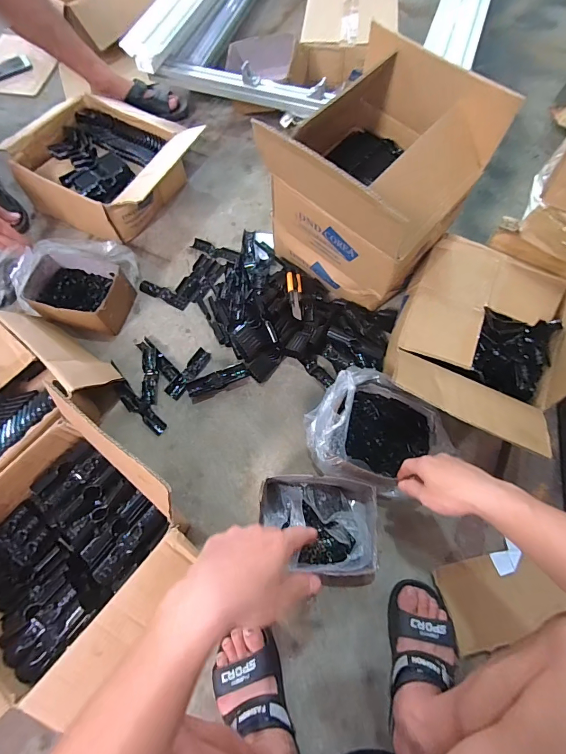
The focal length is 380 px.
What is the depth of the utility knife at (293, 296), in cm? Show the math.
Edge pixels: (292, 272), (295, 319)
Physical span across the view ~ 10.8 cm
Span in the image = sqrt((295 - 292)**2 + (319 - 272)**2) = 47 px
Depth = focal length * physical span / span in the image = 380 * 10.8 / 47 = 87.3 cm
